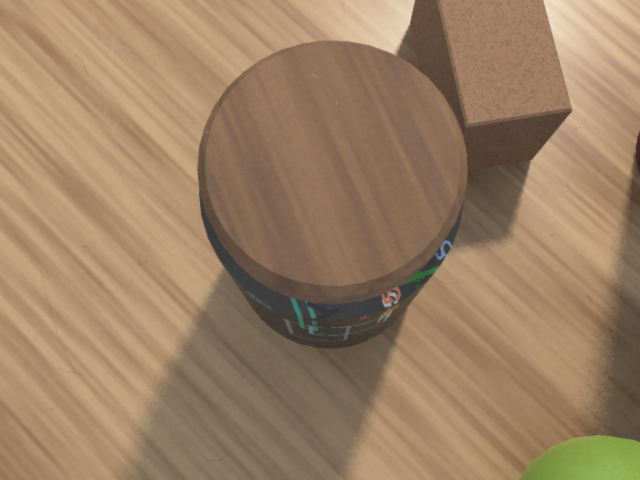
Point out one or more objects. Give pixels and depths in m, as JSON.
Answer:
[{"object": "box", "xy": [494, 74], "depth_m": 0.229}]

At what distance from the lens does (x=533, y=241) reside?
0.264 m

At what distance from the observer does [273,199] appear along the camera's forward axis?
15.7 cm

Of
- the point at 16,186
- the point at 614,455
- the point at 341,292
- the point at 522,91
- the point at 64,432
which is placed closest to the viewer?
the point at 341,292

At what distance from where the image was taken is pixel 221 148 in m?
0.160

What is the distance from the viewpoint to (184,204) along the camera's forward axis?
0.268 m

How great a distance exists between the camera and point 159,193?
0.884ft

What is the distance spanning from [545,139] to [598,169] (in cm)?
3.5

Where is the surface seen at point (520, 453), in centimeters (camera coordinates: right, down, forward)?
(6.9, 7.3, 24.7)

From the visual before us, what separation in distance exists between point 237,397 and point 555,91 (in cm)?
14.7

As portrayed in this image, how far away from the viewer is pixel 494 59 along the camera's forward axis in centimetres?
23.0

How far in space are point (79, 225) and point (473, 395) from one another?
15.5 centimetres

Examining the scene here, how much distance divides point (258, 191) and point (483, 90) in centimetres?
10.2

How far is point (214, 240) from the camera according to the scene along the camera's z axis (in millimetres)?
175

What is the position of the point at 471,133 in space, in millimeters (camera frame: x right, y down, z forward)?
(49, -34, 232)

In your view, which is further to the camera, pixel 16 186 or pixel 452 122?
pixel 16 186

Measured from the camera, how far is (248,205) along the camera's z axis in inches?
6.19

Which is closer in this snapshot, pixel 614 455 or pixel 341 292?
pixel 341 292
